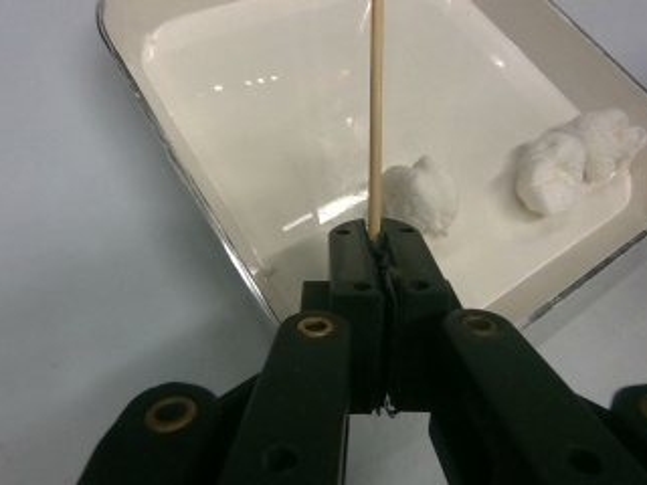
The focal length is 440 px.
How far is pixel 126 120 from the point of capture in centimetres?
13.4

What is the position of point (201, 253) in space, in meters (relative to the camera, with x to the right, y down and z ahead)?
(-0.033, 0.003, 0.119)

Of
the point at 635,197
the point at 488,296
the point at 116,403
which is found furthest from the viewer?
the point at 635,197

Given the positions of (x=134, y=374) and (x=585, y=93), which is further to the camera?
(x=585, y=93)

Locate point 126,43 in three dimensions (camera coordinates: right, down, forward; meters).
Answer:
(-0.060, -0.061, 0.134)

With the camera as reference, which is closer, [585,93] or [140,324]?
[140,324]

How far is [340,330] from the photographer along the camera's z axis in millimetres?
68

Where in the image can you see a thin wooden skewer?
(377,112)

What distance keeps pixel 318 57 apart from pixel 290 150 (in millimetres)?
43

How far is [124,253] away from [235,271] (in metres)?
0.029

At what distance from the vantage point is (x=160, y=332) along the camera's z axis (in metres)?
0.109

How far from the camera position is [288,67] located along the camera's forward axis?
15.2 centimetres

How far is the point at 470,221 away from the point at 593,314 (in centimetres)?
4.6

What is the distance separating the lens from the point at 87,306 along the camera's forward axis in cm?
10.9

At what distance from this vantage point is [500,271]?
0.129m

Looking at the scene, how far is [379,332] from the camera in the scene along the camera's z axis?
7.5 centimetres

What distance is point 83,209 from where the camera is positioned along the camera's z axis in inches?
4.72

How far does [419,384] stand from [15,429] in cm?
8.7
